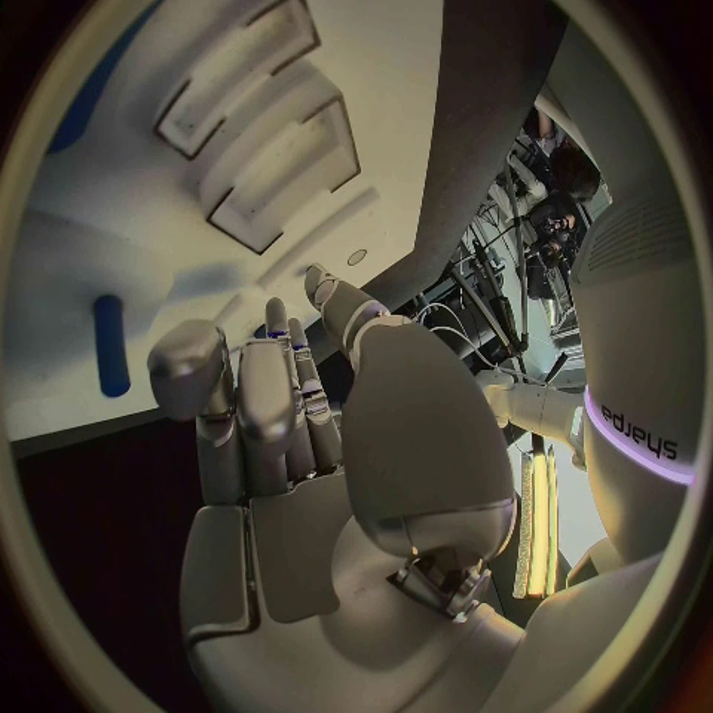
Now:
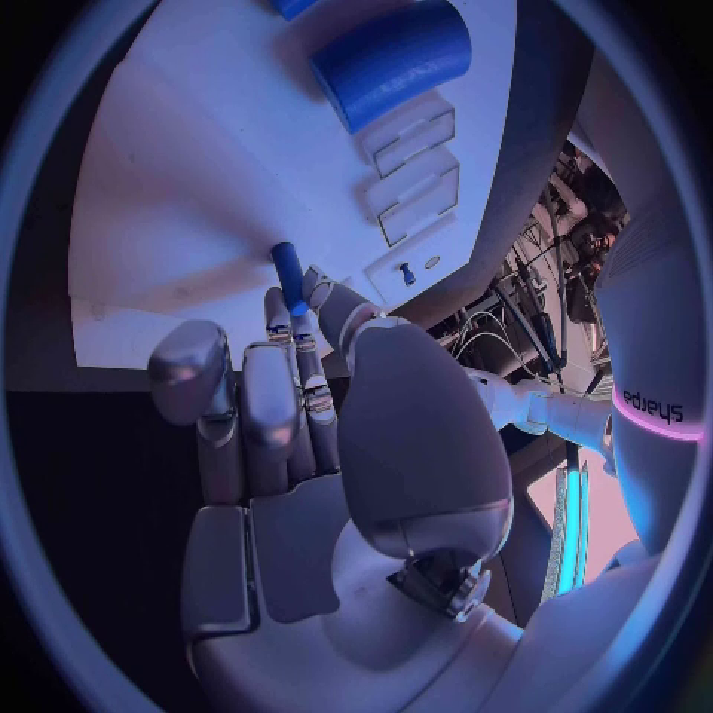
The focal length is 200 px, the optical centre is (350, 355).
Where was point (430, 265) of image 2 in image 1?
[354, 260]
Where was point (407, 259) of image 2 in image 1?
[314, 259]
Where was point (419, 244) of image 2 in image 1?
[327, 237]
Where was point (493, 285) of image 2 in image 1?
[448, 270]
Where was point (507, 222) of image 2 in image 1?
[459, 199]
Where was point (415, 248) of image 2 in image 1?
[319, 245]
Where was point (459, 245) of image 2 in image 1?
[395, 231]
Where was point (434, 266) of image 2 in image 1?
[361, 261]
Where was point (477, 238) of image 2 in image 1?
[420, 220]
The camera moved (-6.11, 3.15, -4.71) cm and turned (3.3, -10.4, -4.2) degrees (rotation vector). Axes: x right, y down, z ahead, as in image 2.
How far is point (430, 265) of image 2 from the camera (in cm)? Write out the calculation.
In image 1: (354, 260)
Lens distortion: too large to triangulate
Depth ≈ 25.0 cm
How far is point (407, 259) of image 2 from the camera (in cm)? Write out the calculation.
In image 1: (314, 259)
Lens distortion: too large to triangulate
Depth ≈ 21.5 cm
